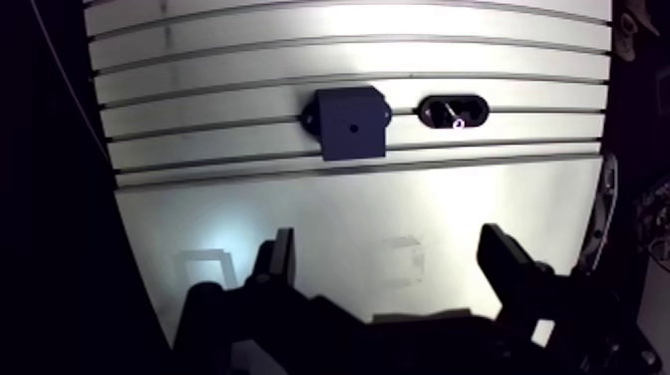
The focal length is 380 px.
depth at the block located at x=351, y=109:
42.4cm.
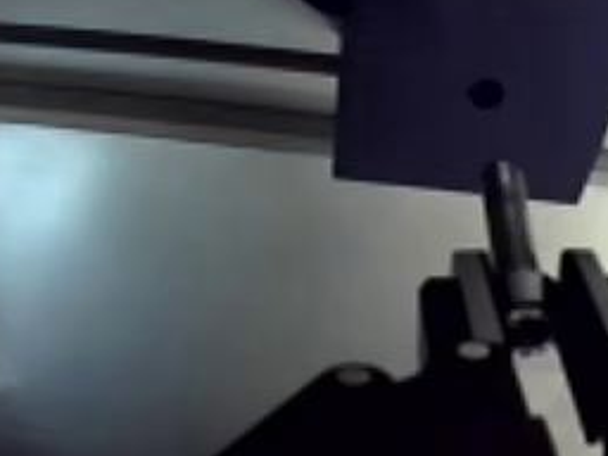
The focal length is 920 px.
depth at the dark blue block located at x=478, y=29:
22.3cm.
